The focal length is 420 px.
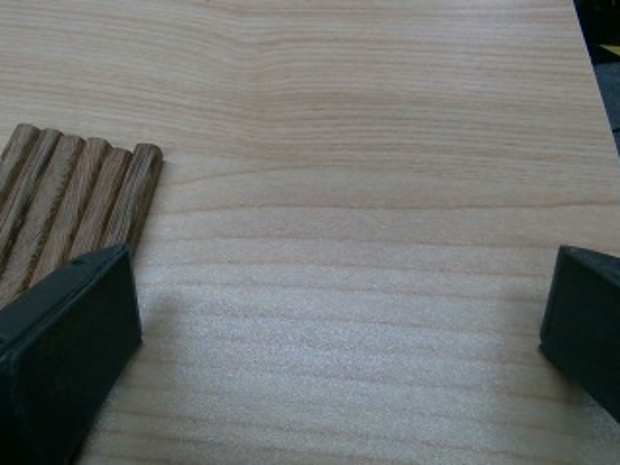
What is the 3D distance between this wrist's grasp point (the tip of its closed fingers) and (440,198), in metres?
0.033

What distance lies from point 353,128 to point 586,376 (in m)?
0.083

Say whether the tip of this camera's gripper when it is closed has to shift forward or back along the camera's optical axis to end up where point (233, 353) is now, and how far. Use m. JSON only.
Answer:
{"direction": "back", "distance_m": 0.018}

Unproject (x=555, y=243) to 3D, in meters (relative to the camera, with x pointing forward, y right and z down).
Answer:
(0.109, 0.063, 0.003)

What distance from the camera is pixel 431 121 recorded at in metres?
0.126

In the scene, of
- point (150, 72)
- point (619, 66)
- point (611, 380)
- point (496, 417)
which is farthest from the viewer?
point (619, 66)

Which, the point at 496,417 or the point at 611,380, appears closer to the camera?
the point at 611,380

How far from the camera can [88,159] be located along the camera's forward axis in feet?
0.358

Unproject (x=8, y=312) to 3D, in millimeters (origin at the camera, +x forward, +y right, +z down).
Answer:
(61, -44, 12)

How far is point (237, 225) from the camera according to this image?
0.109 metres

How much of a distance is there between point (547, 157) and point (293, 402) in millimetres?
96

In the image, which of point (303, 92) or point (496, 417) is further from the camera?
point (303, 92)

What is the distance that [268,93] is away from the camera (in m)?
0.130

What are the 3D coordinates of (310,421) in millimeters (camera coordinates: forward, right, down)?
(89, 0, 40)

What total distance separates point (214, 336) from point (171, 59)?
0.093m

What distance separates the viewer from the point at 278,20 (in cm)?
14.5

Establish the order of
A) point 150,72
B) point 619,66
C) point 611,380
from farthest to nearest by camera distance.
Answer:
point 619,66 > point 150,72 > point 611,380

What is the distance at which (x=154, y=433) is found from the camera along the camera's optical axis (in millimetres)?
87

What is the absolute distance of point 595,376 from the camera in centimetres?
7.2

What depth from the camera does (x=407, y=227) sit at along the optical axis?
0.110 m

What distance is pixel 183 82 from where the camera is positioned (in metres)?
0.132

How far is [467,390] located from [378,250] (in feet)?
0.123

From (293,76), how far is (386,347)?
8.7cm

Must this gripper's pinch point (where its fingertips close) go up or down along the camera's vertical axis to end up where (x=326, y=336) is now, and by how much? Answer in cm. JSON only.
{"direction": "down", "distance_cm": 1.7}

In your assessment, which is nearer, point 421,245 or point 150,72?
point 421,245

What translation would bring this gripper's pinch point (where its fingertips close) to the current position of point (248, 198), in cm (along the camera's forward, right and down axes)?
(0.0, -2.3, -1.6)
